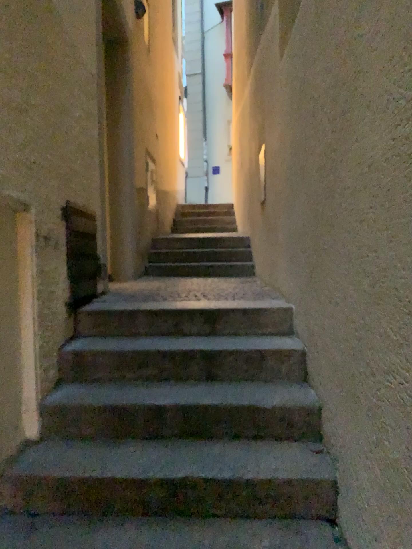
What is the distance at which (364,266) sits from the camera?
1422 mm

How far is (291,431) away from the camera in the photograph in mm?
2076

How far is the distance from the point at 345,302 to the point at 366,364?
30cm

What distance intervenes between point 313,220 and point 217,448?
1.14m

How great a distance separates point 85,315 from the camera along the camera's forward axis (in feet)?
9.55

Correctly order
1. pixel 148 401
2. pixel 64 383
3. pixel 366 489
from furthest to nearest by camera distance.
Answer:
1. pixel 64 383
2. pixel 148 401
3. pixel 366 489

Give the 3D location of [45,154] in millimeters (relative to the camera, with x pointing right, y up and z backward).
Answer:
(-801, 571, -2303)

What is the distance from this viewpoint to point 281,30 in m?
3.06

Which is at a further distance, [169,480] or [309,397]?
[309,397]

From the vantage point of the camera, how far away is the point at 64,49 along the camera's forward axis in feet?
8.57

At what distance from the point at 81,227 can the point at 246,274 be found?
7.77ft

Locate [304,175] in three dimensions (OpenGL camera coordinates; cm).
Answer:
(51, 48, -238)

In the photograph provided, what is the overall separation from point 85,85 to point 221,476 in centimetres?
249

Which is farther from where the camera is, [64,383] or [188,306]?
[188,306]

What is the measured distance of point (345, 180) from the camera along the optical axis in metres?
1.64

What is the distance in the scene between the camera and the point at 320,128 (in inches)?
80.2

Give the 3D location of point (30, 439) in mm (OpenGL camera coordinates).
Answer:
(-805, -787, -2115)

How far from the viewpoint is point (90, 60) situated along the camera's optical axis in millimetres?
3076

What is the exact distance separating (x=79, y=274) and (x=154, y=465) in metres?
1.40

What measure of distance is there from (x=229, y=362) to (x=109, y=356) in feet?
2.18

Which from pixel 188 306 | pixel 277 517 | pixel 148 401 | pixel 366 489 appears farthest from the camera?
pixel 188 306

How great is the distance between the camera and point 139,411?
214cm
